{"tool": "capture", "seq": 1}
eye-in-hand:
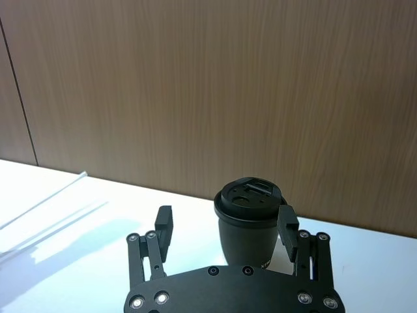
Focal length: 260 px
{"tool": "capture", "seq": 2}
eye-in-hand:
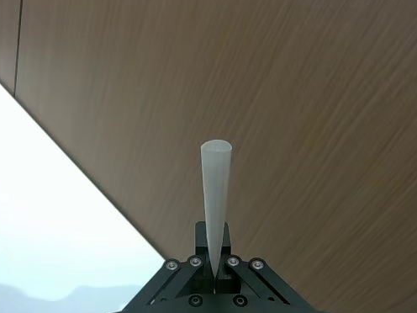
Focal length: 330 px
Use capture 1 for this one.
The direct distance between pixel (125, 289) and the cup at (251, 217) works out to 0.178 m.
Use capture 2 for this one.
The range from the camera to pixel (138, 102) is 0.407 m.
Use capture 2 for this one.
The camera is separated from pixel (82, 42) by 0.444 m.
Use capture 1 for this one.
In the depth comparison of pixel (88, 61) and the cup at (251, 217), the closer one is the cup at (251, 217).
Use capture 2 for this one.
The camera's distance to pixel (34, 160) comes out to 0.492 m.
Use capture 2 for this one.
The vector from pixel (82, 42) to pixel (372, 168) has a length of 0.390 m.
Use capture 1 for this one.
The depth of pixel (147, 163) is 0.515 m.
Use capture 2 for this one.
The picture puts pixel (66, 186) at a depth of 0.478 m.
